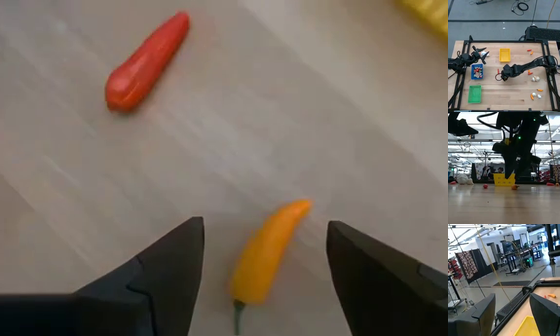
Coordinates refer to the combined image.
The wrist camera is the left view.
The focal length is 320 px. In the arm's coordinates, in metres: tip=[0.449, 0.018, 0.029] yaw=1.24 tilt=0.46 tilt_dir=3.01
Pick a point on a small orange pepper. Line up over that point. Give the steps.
Small orange pepper: at (266, 255)
Spot straight below the gripper: (269, 226)
Gap right in the image ≈ -0.001 m
Gap up in the image ≈ -0.012 m
Image right, in the arm's axes = (cos(yaw), sin(yaw)) = (cos(1.24), sin(1.24)) = (0.325, 0.946)
Image up, in the arm's axes = (-sin(yaw), cos(yaw)) = (-0.946, 0.325)
Move = gap right × image right + gap up × image up = -0.001 × (0.325, 0.946) + (-0.012) × (-0.946, 0.325) = (0.011, -0.005) m
Goal = tip + move = (0.449, 0.018) + (0.011, -0.005) = (0.460, 0.013) m
Length of the move = √(0.011² + (-0.005)²) = 0.012 m
Lined up already (within 0.02 m)? 0.012 < 0.02, so yes
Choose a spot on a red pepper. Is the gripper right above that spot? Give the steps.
Red pepper: at (145, 61)
Spot straight below the gripper: (269, 226)
Gap right in the image ≈ -0.055 m
Gap up in the image ≈ 0.073 m
Image right, in the arm's axes = (cos(yaw), sin(yaw)) = (cos(1.24), sin(1.24)) = (0.325, 0.946)
Image up, in the arm's axes = (-sin(yaw), cos(yaw)) = (-0.946, 0.325)
Move = gap right × image right + gap up × image up = -0.055 × (0.325, 0.946) + 0.073 × (-0.946, 0.325) = (-0.087, -0.028) m
Goal = tip + move = (0.449, 0.018) + (-0.087, -0.028) = (0.362, -0.010) m
Length of the move = √((-0.087)² + (-0.028)²) = 0.091 m
Lined up (within 0.02 m)? 0.091 ≥ 0.02, so no
